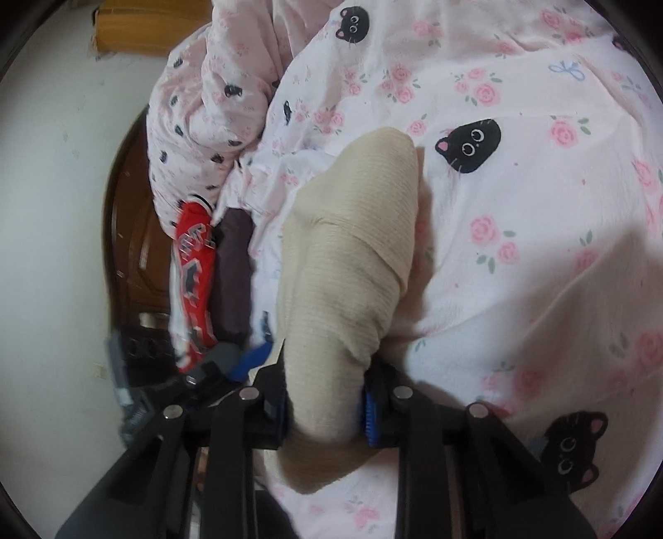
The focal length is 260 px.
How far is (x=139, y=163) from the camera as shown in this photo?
100.7cm

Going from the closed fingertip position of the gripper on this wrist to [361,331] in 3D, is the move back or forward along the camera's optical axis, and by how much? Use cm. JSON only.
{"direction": "back", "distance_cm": 4.3}

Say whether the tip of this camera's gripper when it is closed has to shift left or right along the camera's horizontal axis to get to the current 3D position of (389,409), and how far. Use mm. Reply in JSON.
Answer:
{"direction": "right", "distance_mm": 21}

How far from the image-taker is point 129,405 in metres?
0.151

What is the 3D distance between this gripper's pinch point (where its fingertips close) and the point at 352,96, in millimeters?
179

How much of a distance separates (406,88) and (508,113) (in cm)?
7.9

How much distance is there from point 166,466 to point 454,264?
0.388 feet

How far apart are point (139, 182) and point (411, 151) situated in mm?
1461

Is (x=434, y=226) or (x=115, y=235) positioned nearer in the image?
(x=434, y=226)

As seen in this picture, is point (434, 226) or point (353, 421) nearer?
point (353, 421)

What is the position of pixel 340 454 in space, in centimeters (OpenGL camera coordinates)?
(0.6, -6.7, -7.9)

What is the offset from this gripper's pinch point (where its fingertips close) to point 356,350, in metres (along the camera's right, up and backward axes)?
(0.010, 0.012, 0.045)

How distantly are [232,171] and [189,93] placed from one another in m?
0.243

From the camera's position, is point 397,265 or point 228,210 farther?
point 228,210

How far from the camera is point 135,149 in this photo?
978 millimetres

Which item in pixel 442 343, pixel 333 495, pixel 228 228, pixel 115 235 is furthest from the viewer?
pixel 115 235

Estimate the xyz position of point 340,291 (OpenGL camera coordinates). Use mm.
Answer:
(5, -5, -87)

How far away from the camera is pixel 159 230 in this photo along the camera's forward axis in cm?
109.3

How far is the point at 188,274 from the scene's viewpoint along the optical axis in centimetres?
30.1

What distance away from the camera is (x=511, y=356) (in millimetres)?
65

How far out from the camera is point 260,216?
1.110ft

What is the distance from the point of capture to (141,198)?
1.040 meters

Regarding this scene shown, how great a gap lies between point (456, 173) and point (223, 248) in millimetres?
292

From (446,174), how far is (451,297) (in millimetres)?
54

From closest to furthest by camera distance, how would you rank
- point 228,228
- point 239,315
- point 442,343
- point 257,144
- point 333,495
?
point 442,343
point 333,495
point 239,315
point 228,228
point 257,144

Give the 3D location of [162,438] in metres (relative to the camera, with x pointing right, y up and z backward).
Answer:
(-0.049, -0.048, -0.053)

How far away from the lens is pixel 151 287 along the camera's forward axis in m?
1.081
